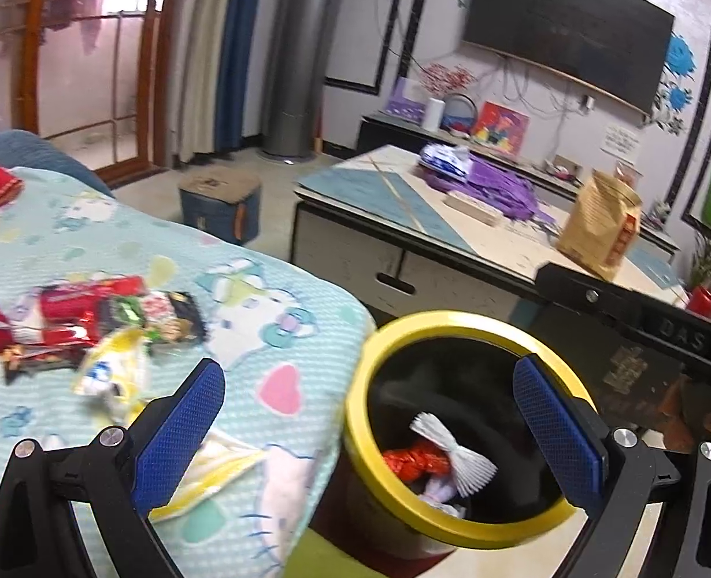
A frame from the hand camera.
<question>I'm trying to tell which is farther from the camera, the cartoon-print bed cover located at <273, 315> or the red crumpled wrapper located at <413, 463>.</question>
<answer>red crumpled wrapper</answer>
<question>How do the yellow-rimmed bin located at <465, 428> and point <157, 66> compare, which is closer to the camera?</question>
<answer>yellow-rimmed bin located at <465, 428></answer>
<question>Is the camera closer to the white pleated paper located at <454, 454> than to point <385, 78>? Return a boolean.</question>
<answer>True</answer>
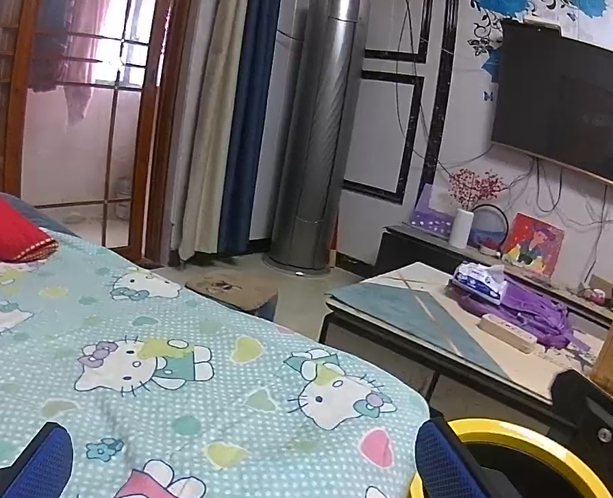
<question>I'm trying to tell which is farther from the camera, point <138, 76> or the Hello Kitty bedspread located at <103, 358>.</question>
<answer>point <138, 76></answer>
<question>How do point <545, 263> and point <78, 5> compare, which is closer to the camera?</question>
<answer>point <78, 5></answer>
<question>Is the camera closer to point <96, 472> than to point <348, 474>? Return a boolean.</question>
<answer>True</answer>
